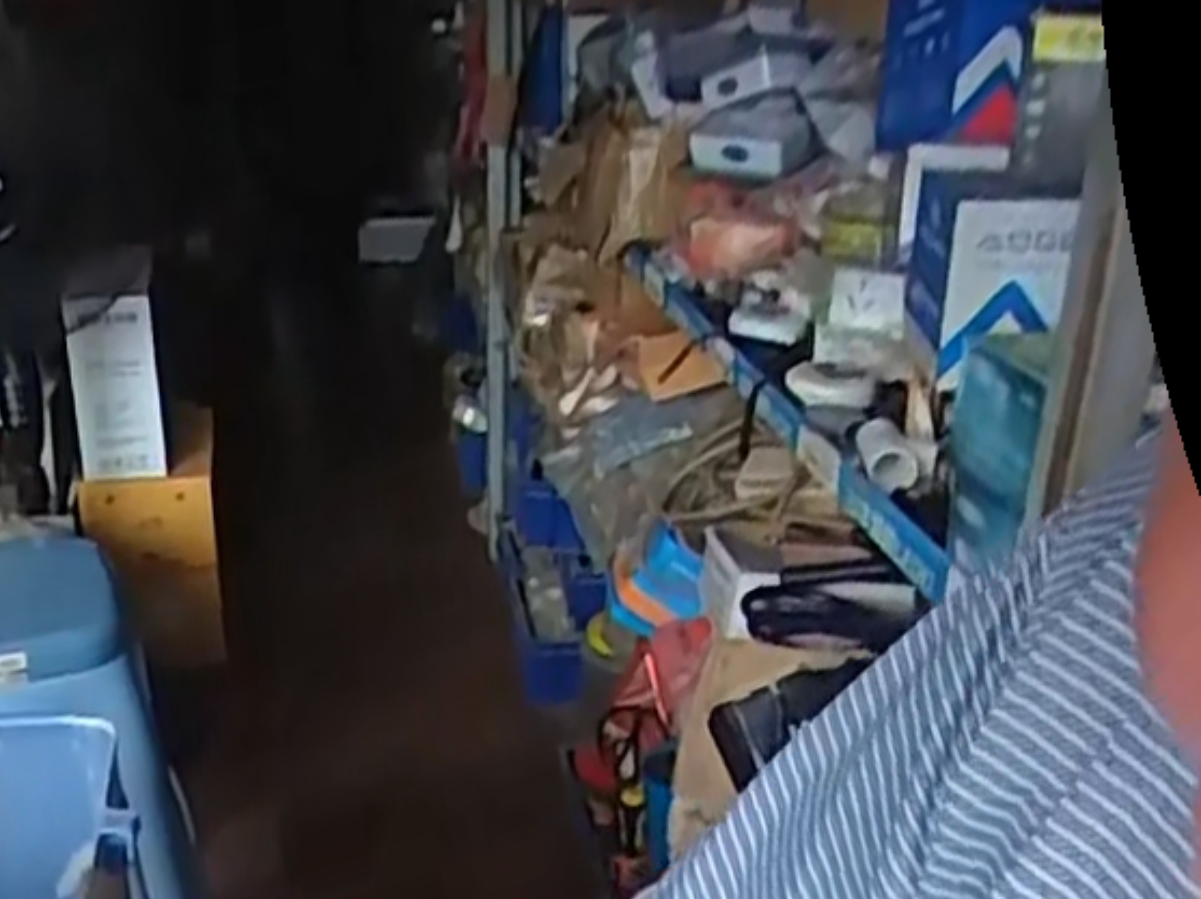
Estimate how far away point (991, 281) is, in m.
0.738
